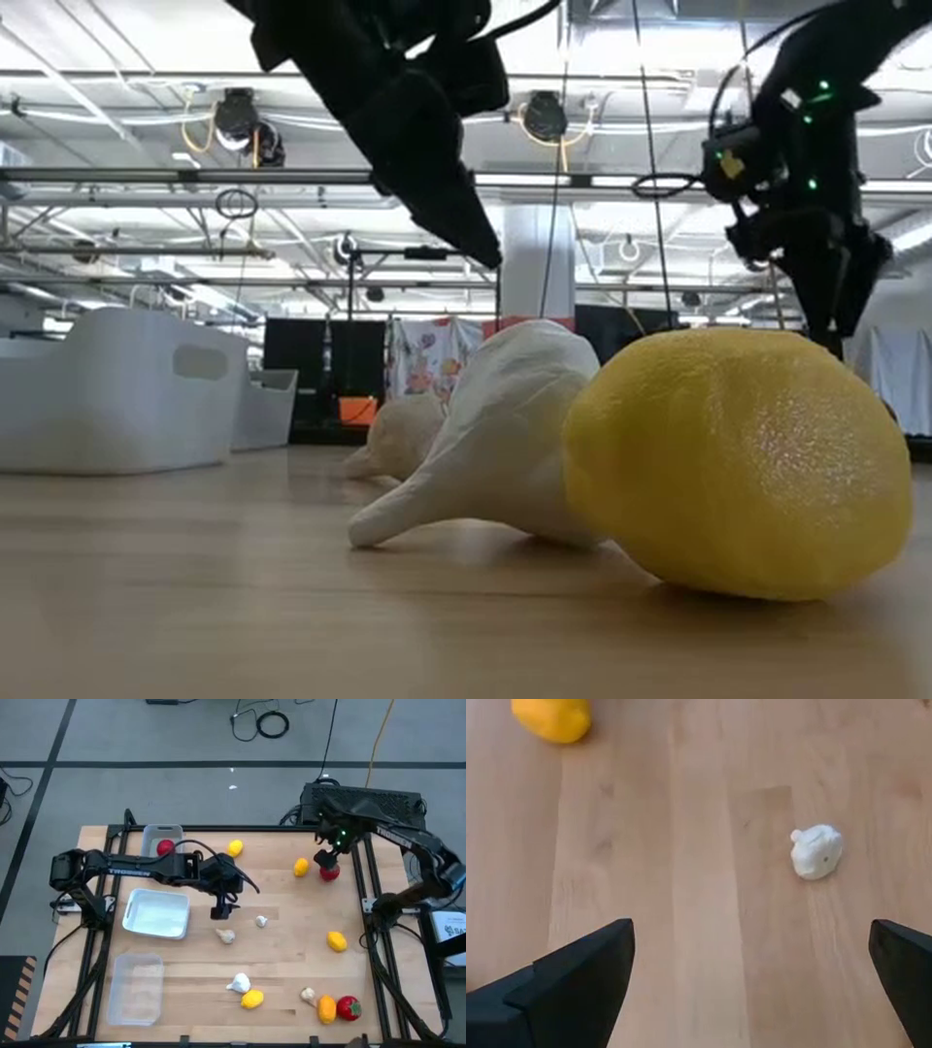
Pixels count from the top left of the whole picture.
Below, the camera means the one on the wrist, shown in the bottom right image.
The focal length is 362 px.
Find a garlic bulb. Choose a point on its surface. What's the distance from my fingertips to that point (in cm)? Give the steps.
Where the fingertips would meet: at (756, 941), depth ≈ 11.0 cm
Garlic bulb: at (816, 851), depth ≈ 22.6 cm
Ahead = object depth - fingertip depth = 22.6 - 11.0 = 11.6 cm
Right of the fingertips ≈ 4.8 cm
Down from the fingertips ≈ -3.6 cm
Total distance = √(ahead² + right² + down²) = √(11.6² + 4.8² + (-3.6)²) = 13.1 cm
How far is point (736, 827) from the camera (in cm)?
27.0
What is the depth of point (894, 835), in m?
0.253
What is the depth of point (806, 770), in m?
0.276
